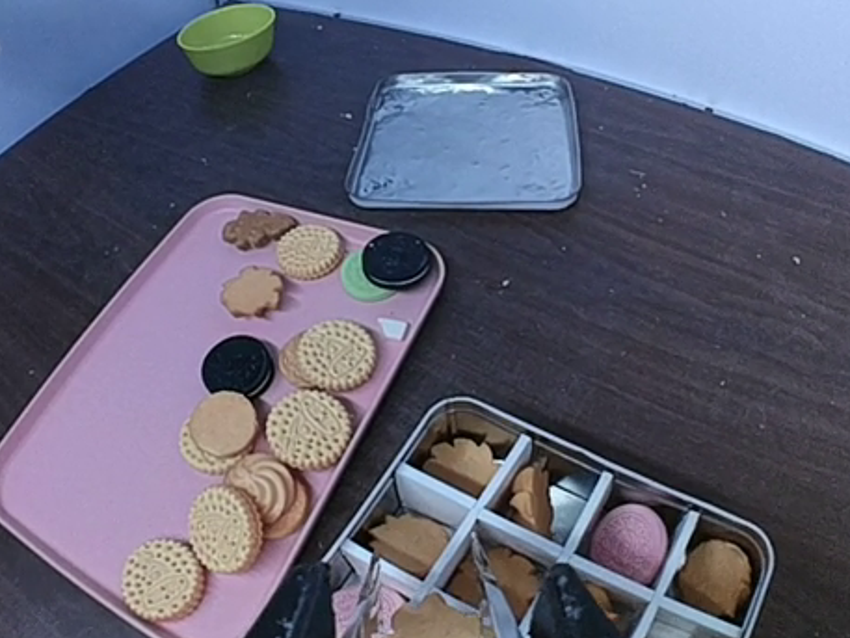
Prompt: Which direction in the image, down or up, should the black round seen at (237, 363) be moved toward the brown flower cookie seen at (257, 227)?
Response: Up

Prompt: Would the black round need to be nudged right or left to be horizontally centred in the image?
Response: Right

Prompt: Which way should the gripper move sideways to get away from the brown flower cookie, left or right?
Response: Right

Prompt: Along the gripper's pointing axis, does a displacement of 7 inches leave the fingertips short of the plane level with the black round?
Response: Yes

